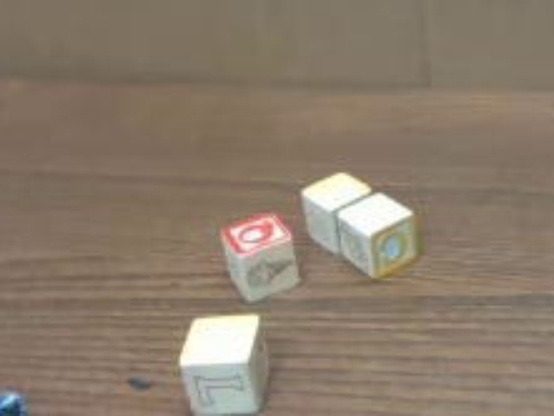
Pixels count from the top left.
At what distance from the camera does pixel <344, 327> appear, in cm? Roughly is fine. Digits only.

41

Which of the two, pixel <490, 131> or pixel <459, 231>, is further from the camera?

pixel <490, 131>

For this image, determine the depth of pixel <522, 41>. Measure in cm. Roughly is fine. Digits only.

59

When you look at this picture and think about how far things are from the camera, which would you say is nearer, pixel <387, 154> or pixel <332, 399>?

pixel <332, 399>

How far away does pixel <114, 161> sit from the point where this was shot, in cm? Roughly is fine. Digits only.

61

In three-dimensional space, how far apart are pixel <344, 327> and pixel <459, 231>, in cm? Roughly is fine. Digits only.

10

